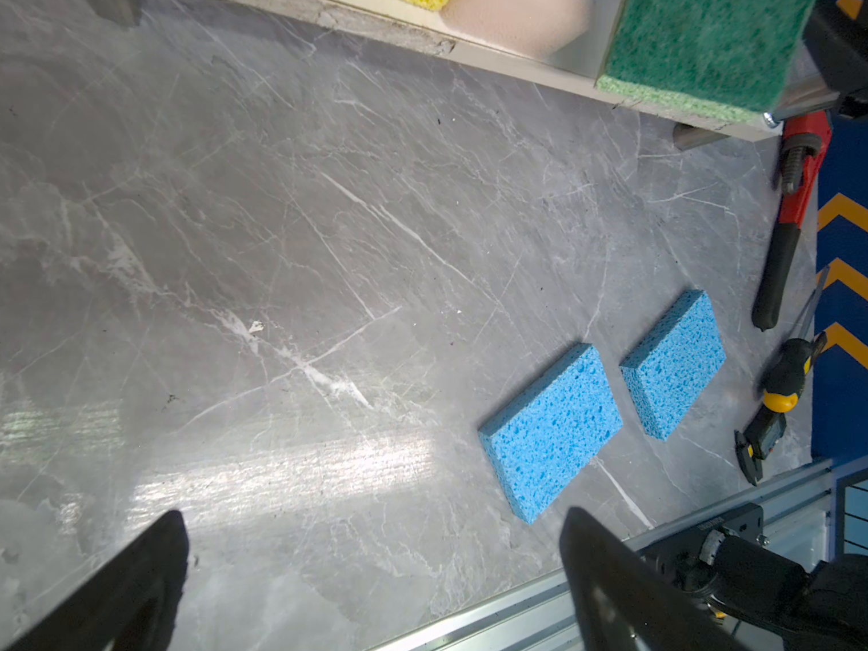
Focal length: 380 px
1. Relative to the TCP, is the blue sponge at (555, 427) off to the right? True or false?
true
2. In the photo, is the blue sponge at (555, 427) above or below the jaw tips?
above
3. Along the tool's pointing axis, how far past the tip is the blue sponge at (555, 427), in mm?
158
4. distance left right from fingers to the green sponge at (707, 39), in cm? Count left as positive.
-13.7
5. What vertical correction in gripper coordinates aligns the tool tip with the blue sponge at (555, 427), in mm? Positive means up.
-113
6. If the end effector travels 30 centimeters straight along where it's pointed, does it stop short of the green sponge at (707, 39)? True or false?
false
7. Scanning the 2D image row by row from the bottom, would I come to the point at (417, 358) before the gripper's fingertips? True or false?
false
